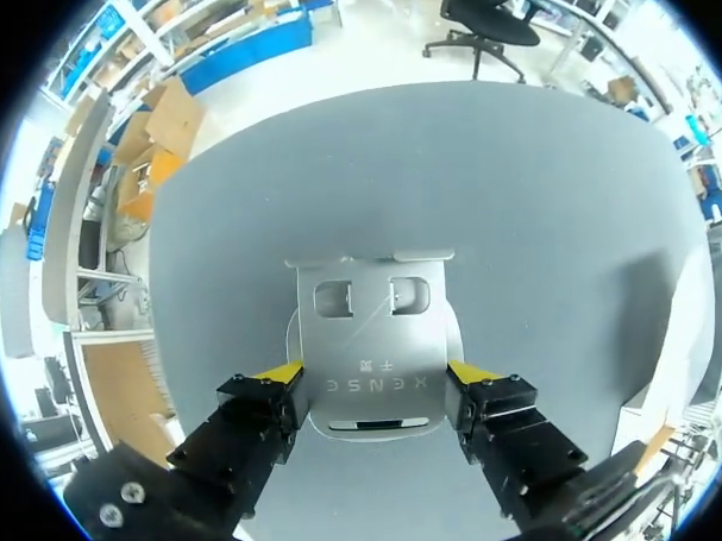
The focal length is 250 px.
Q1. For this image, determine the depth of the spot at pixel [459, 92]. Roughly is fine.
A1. 221 millimeters

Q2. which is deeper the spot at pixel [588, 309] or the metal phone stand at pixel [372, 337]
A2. the spot at pixel [588, 309]

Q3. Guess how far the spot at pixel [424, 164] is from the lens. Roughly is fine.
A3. 211 millimeters

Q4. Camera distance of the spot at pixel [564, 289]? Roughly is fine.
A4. 181 millimeters

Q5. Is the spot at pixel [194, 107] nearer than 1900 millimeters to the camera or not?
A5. yes

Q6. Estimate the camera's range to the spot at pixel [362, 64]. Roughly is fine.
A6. 1144 millimeters

